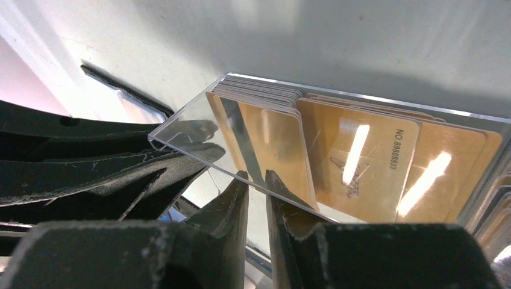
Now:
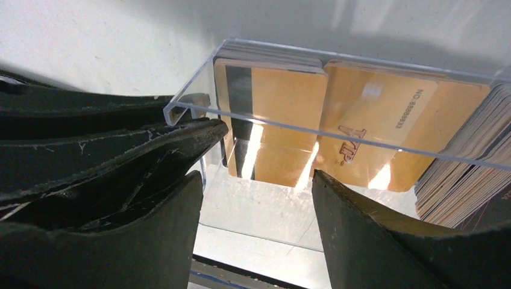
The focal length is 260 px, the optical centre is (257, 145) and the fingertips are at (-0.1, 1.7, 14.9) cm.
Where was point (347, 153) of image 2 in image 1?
[350, 186]
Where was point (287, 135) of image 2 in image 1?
[281, 163]
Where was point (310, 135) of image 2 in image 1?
[303, 166]
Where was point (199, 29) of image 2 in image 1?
[211, 63]
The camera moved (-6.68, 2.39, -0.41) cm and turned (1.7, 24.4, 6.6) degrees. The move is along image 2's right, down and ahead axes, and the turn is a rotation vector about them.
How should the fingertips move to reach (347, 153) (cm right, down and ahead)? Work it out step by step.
Match in image 1: (350, 186)
Lens distortion: small
With the camera's turn undone = (350, 186) rotated by (-1.7, -24.4, -6.6) degrees = (240, 187)
Disparity in x = 240 - 347 = -107 px
Pixels from centre = 240 - 257 = -17 px
Depth = (focal length · move right - pixels from centre · move ahead) / disparity = (260 · (-6.68) - (-17) · (-0.41)) / (-107) = (-1736.8 - 6.97) / (-107) = -1743.77 / (-107) = 16.3 cm
Right of the camera = (x - centre x) · depth / focal length = (347 - 257) · 16.3 / 260 = 5.6 cm
Down from the camera = (y - centre y) · depth / focal length = (153 - 145) · 16.3 / 260 = 0.5 cm
From the fingertips = (right, down, depth) - fingertips = (5.6, 0.5, 16.3) - (-0.1, 1.7, 14.9) = (5.7, -1.2, 1.4) cm
Would closing now pinch that exact spot? no
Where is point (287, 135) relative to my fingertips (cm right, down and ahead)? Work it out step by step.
Match in image 1: (281, 163)
Lens distortion: small
With the camera's turn undone = (281, 163) rotated by (-1.7, -24.4, -6.6) degrees = (170, 176)
Disparity in x = 170 - 287 = -117 px
Pixels from centre = 170 - 257 = -87 px
Depth = (focal length · move right - pixels from centre · move ahead) / disparity = (260 · (-6.68) - (-87) · (-0.41)) / (-117) = (-1736.8 - 35.67) / (-117) = -1772.47 / (-117) = 15.1 cm
Right of the camera = (x - centre x) · depth / focal length = (287 - 257) · 15.1 / 260 = 1.7 cm
Down from the camera = (y - centre y) · depth / focal length = (135 - 145) · 15.1 / 260 = -0.6 cm
From the fingertips = (right, down, depth) - fingertips = (1.7, -0.6, 15.1) - (-0.1, 1.7, 14.9) = (1.8, -2.3, 0.2) cm
Would closing now pinch that exact spot? no
